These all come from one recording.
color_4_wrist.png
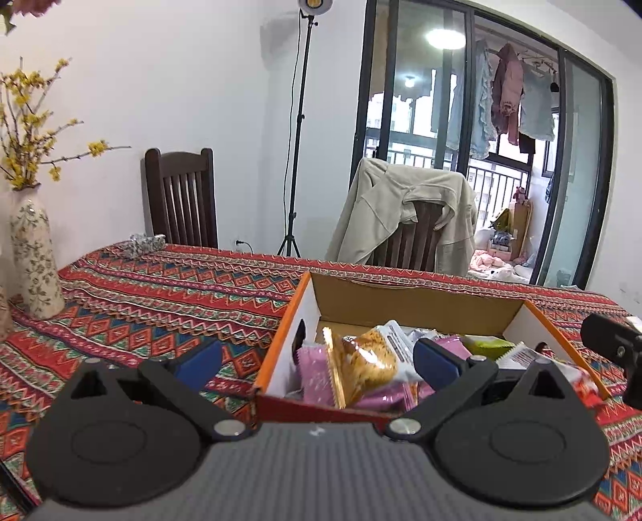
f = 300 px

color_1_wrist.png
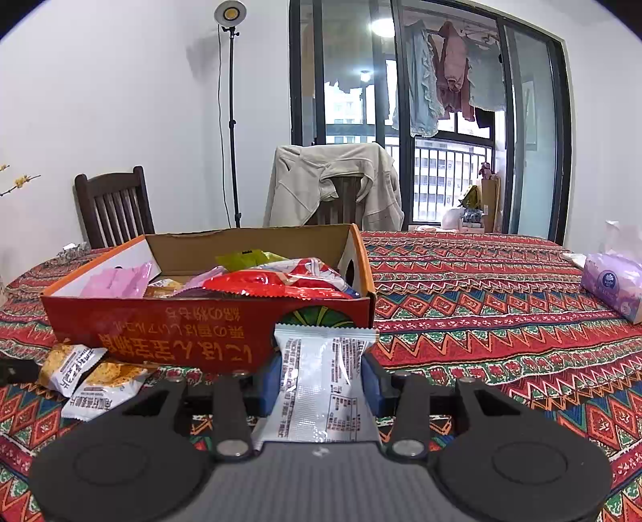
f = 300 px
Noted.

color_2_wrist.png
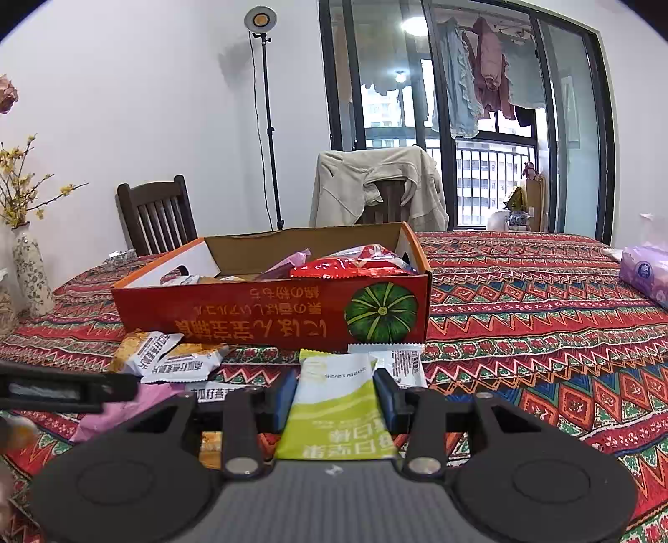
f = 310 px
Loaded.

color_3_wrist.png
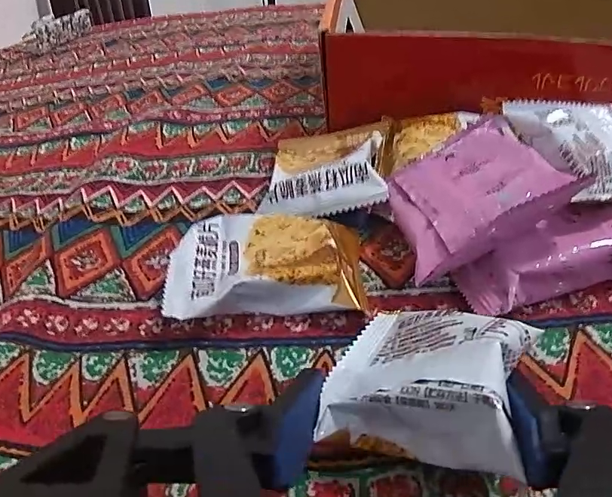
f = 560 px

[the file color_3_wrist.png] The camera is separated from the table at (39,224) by 28 cm.
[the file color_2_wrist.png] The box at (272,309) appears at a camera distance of 26 cm.
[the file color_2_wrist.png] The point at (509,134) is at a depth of 294 cm.
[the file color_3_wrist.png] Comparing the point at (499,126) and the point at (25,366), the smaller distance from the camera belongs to the point at (25,366).
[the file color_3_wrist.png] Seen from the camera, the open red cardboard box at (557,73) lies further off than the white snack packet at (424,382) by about 16 cm.
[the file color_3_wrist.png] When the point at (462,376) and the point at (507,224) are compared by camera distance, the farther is the point at (507,224).
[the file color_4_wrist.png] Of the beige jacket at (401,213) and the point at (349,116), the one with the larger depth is the point at (349,116).
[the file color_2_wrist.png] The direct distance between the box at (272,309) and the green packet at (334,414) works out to 17 cm.
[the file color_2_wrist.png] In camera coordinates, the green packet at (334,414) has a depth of 10 cm.
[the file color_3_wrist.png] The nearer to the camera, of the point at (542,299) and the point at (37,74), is the point at (542,299).
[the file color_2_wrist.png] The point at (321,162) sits 114 cm from the camera.
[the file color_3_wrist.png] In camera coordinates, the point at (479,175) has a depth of 21 cm.
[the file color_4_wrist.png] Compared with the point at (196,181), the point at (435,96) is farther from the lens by 76 cm.
